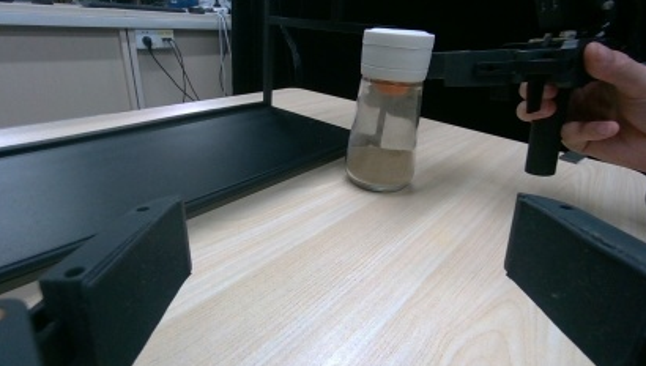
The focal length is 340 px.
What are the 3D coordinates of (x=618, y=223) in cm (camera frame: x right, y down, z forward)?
(27.0, 3.7, 31.4)

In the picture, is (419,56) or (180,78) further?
(180,78)

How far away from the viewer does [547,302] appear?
8.3 centimetres

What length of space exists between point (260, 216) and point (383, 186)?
11.7 centimetres

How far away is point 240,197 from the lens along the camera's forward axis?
29.7 centimetres

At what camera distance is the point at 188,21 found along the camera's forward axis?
158.2 cm

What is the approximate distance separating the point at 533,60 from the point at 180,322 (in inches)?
12.18

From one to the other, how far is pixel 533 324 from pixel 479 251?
0.221 feet

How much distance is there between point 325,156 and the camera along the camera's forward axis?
37.2cm

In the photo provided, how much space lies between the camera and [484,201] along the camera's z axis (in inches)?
13.09

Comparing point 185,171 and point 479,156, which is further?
point 479,156

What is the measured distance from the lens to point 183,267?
0.09 meters

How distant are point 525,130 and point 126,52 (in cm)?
154.7

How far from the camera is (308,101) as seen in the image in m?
0.65

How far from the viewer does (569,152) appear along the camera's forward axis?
48.4 centimetres

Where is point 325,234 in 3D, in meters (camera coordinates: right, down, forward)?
(0.002, 0.038, 0.257)

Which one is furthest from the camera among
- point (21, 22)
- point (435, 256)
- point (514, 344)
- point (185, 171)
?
point (21, 22)

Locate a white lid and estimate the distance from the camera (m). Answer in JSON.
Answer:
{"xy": [397, 56], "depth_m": 0.261}
